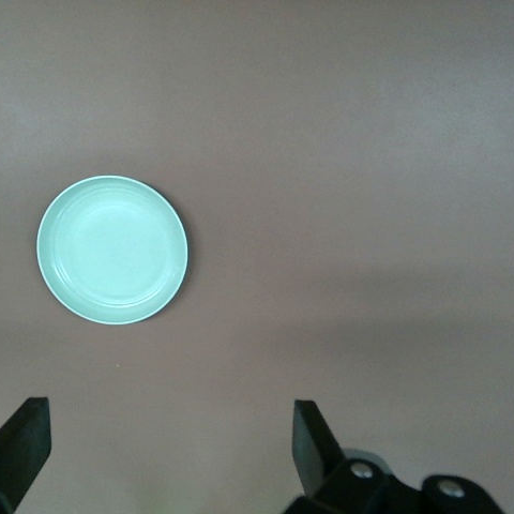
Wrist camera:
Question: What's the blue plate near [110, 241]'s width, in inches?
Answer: approx. 7.8 inches

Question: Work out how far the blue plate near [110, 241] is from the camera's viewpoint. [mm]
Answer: approx. 563 millimeters

